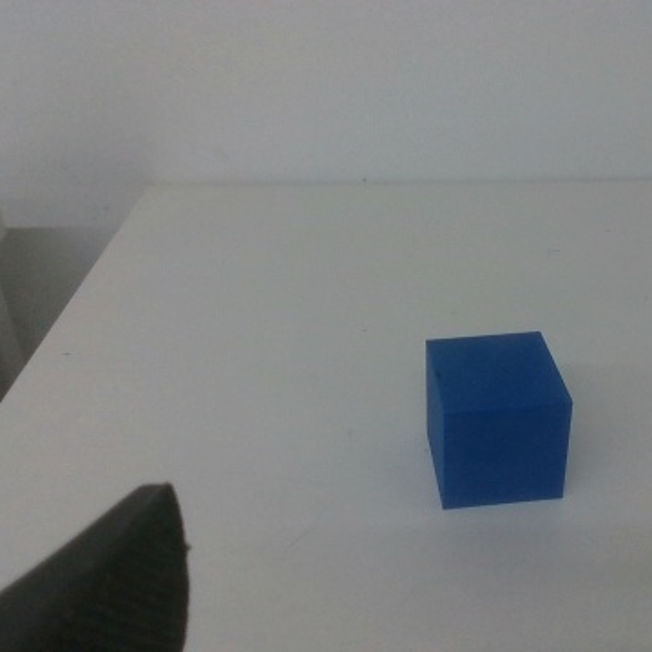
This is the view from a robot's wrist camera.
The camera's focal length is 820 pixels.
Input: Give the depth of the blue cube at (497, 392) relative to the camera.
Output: Somewhere near 31.7 cm.
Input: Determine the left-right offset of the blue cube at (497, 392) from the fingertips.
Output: Roughly 2.8 cm right.
